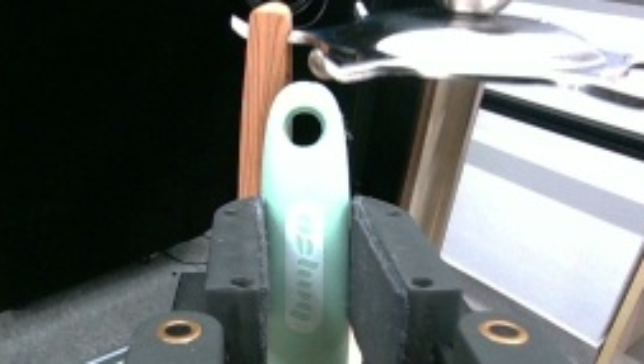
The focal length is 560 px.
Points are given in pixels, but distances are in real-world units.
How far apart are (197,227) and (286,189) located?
5.380 feet

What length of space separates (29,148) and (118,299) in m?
0.572

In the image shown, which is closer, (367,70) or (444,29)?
(367,70)

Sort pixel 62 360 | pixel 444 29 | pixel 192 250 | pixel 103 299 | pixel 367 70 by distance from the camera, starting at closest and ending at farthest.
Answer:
1. pixel 367 70
2. pixel 444 29
3. pixel 62 360
4. pixel 103 299
5. pixel 192 250

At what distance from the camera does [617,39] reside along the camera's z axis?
132.4cm

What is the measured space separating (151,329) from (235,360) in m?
0.014

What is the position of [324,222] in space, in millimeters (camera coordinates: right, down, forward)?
(0, 8, 105)

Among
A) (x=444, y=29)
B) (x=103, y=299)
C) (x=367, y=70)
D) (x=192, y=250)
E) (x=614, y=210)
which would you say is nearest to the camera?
(x=367, y=70)

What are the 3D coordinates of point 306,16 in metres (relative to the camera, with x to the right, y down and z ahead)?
(-0.044, -0.427, 1.460)

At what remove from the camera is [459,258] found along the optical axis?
5.828 feet

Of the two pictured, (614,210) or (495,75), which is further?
(614,210)

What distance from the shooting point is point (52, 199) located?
128.5 cm

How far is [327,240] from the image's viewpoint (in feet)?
0.347

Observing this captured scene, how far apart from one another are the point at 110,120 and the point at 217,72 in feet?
1.084

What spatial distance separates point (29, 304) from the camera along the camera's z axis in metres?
1.489

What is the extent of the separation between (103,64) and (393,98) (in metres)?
0.718

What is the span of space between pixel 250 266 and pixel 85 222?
4.721 feet

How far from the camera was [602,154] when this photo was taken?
1.408 metres

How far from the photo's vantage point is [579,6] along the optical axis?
136.8 cm

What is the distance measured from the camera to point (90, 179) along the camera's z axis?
4.410 ft

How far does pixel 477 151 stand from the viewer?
1649mm

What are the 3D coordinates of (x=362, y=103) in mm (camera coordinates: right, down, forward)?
(104, -209, 1513)

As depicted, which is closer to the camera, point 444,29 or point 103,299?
point 444,29
